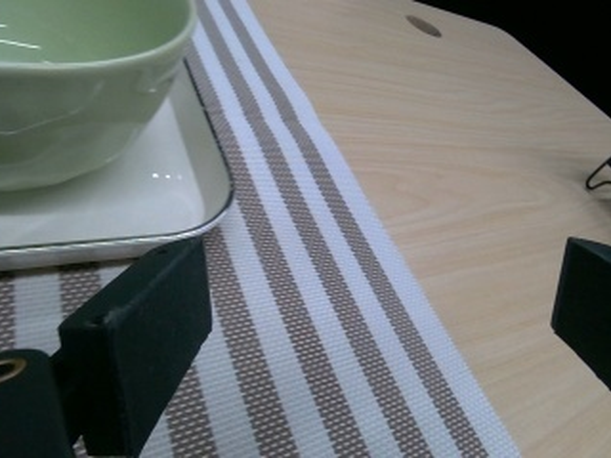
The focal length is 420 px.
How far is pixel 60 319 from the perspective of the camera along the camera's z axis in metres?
0.13

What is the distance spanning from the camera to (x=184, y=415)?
12.5 cm

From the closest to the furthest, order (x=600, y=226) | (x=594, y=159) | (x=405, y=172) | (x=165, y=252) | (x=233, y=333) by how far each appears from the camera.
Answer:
(x=165, y=252) → (x=233, y=333) → (x=405, y=172) → (x=600, y=226) → (x=594, y=159)

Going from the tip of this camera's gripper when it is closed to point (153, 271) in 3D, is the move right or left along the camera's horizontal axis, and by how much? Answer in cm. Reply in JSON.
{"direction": "left", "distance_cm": 4.8}

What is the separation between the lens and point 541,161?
1.129 ft

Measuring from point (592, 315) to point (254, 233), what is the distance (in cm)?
13.0

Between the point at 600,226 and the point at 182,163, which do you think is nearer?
the point at 182,163

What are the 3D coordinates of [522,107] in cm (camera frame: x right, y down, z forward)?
(23.2, -13.0, 42.2)

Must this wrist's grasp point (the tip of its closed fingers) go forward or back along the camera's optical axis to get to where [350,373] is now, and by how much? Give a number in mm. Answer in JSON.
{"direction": "forward", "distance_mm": 39}

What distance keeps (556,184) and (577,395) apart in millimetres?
202

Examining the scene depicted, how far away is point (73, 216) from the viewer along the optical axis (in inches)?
6.09

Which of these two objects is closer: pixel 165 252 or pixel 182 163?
pixel 165 252

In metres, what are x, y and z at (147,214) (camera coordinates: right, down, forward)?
(-0.060, -0.005, 0.166)

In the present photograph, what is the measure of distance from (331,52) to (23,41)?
0.719ft

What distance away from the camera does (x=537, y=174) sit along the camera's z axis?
1.053 feet

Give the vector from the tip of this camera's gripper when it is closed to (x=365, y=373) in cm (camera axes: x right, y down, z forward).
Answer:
(0.2, 4.6, 4.0)

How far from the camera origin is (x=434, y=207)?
9.45 inches

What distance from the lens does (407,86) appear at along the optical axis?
347 millimetres

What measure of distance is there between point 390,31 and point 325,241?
328 millimetres

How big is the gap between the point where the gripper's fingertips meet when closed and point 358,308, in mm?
65

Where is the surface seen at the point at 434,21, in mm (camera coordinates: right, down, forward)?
(166, -267, 519)

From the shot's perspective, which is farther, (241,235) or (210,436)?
(241,235)

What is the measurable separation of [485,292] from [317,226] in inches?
3.68

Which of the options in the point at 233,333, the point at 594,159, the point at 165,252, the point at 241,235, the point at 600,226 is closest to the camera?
the point at 165,252

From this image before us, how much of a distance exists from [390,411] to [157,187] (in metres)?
0.13

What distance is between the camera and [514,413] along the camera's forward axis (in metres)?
0.16

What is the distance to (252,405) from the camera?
13.3 centimetres
